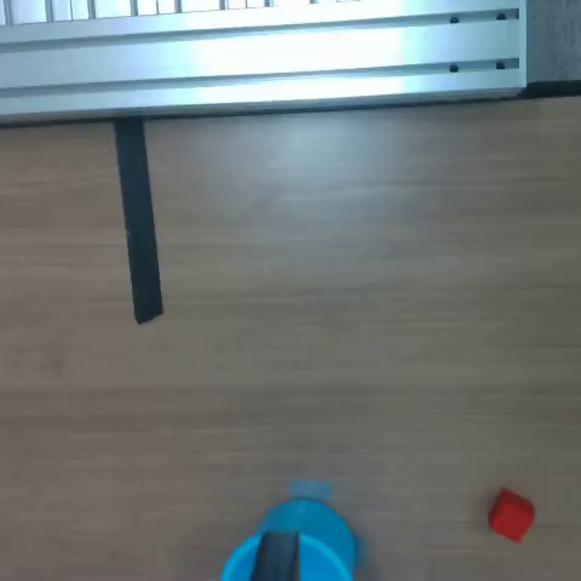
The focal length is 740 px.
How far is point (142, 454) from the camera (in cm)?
61.2
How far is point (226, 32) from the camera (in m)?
0.492
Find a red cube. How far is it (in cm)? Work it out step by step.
Pixel: (511, 517)
Edges: (502, 534), (521, 496)
Apparent span = sqrt((521 - 502)^2 + (534 - 496)^2) = 42 px
Physical span ≈ 3.3 cm
Depth = focal length * physical span / apparent span = 740 * 3.3 / 42 = 58.1 cm
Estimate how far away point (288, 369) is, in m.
0.587
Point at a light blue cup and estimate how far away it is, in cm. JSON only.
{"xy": [328, 545], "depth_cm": 53.4}
